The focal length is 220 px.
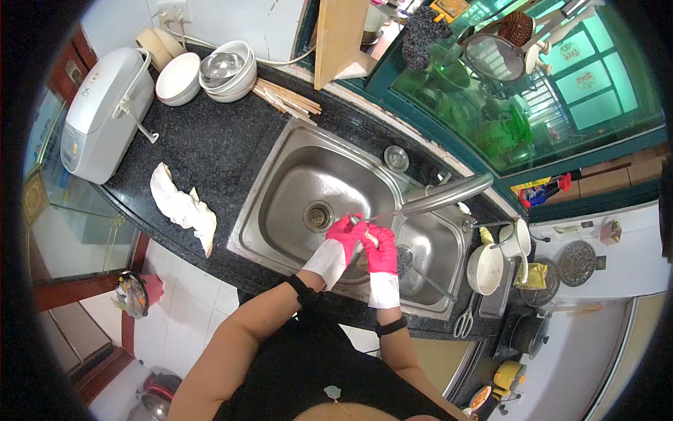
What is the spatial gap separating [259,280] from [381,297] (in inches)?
10.93

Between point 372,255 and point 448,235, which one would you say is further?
point 448,235

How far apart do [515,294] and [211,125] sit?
1.392 metres

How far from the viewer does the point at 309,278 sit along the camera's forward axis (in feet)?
1.188

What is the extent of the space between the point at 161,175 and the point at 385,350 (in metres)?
0.666

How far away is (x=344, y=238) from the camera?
42.2 cm

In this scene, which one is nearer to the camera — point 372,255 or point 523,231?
point 372,255

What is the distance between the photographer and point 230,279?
0.425 m

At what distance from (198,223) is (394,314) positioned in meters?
0.479

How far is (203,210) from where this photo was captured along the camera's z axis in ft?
1.346

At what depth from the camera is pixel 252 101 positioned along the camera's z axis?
1.634 feet

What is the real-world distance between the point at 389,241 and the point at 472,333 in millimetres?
653

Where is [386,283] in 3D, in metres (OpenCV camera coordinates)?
(0.078, 0.156, 0.427)

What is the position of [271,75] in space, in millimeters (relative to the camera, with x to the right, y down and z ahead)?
(-217, -373, 489)

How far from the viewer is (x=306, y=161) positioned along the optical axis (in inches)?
26.43

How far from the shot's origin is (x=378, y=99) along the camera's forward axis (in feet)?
1.694

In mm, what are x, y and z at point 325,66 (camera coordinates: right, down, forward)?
(-52, -310, 395)

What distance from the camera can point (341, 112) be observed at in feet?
1.844

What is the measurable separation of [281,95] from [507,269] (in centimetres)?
114.6

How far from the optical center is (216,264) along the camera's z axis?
420 millimetres
